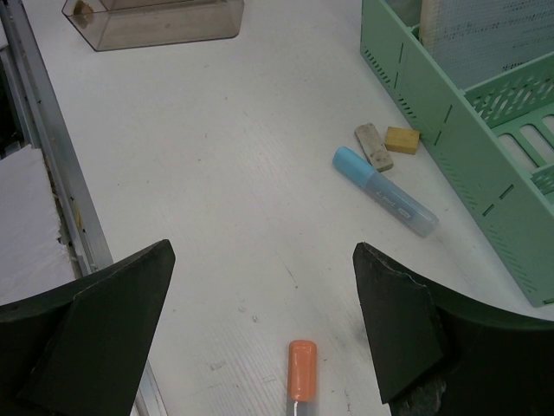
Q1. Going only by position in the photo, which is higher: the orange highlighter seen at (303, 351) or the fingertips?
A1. The fingertips are higher in the photo.

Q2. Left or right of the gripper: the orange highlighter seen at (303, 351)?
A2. Right, I think.

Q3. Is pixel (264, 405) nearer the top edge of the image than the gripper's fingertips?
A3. No.

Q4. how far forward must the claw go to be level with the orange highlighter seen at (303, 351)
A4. 0.7 cm.

